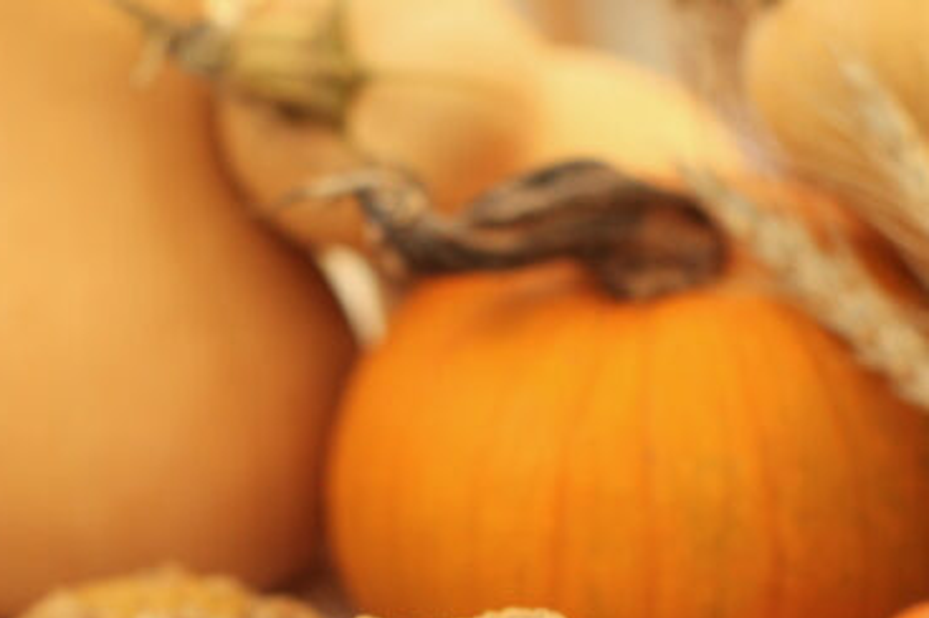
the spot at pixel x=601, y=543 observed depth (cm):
64
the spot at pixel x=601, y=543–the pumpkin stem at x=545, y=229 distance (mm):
77
